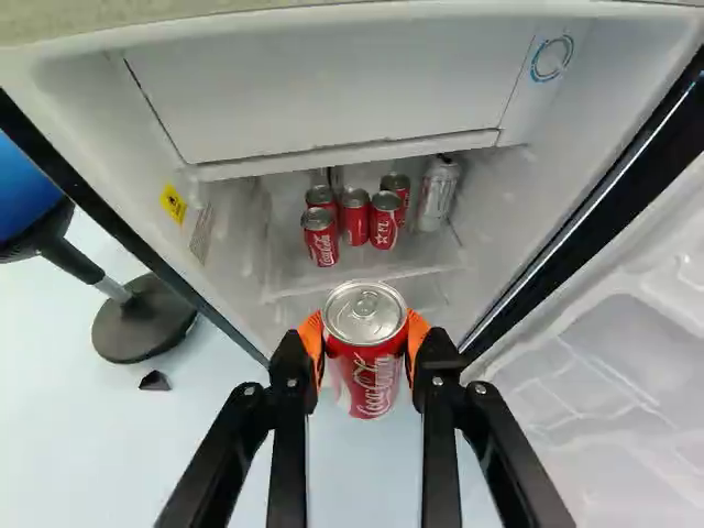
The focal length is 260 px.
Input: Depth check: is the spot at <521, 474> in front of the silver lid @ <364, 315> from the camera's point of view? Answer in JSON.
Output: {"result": true}
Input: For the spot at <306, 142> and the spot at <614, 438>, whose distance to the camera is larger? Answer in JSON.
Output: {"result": "spot at <614, 438>"}
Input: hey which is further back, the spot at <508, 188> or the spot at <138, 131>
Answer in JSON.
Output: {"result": "spot at <508, 188>"}
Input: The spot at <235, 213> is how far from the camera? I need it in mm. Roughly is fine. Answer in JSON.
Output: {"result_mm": 379}
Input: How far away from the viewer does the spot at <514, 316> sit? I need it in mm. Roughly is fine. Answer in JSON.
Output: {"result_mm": 400}
